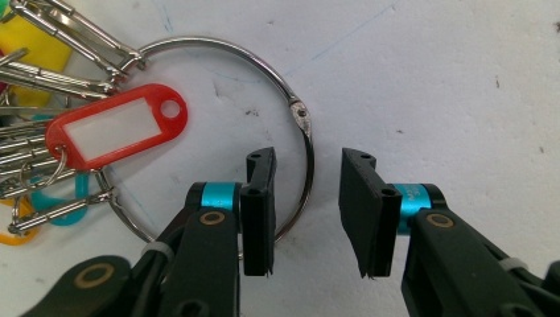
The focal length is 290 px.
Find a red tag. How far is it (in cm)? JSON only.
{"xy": [102, 132], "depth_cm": 10.0}
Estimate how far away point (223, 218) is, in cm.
6.9
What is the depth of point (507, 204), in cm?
11.2
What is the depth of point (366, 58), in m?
0.103
